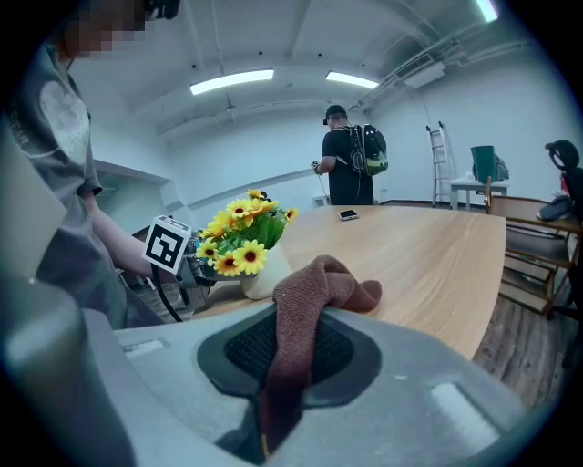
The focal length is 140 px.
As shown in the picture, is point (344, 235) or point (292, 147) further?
point (292, 147)

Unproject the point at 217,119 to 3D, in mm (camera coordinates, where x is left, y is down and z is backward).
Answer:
(1653, -2465, -2224)

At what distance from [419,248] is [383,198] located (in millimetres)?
4724

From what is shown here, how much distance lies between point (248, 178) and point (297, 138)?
5.040 feet

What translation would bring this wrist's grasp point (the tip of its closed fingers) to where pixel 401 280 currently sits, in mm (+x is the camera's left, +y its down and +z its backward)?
(-175, 21, -70)

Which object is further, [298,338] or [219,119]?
[219,119]

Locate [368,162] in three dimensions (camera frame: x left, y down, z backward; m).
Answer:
(-0.595, -0.563, -0.948)

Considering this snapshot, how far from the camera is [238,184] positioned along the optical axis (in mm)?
2853

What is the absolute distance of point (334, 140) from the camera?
3.283ft

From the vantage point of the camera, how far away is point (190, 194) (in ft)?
8.514

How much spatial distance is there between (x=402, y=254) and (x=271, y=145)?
11.146 ft

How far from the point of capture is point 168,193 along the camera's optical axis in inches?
88.23

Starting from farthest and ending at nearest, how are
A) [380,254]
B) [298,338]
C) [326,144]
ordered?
[326,144]
[380,254]
[298,338]

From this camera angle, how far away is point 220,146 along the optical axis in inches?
100.34

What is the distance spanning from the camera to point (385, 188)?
3.885 metres

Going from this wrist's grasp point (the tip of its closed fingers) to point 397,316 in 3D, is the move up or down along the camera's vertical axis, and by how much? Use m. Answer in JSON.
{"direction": "down", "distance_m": 0.047}

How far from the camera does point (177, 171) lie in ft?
7.801

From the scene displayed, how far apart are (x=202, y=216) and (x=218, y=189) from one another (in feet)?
2.364

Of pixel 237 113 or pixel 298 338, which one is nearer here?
pixel 298 338

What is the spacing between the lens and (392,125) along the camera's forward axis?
108.28 inches

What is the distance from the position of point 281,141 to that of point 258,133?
56.1 centimetres

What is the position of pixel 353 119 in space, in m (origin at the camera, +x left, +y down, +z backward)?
(-1.777, -3.386, -3.183)

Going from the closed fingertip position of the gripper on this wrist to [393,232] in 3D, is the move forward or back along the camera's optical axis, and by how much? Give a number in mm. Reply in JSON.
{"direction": "forward", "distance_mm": 235}

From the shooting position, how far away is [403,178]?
315.0cm

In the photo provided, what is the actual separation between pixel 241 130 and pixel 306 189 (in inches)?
81.09

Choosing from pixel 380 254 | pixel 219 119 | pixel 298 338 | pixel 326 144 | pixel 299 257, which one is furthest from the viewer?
pixel 219 119

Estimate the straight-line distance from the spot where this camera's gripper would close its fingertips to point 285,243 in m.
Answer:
0.430
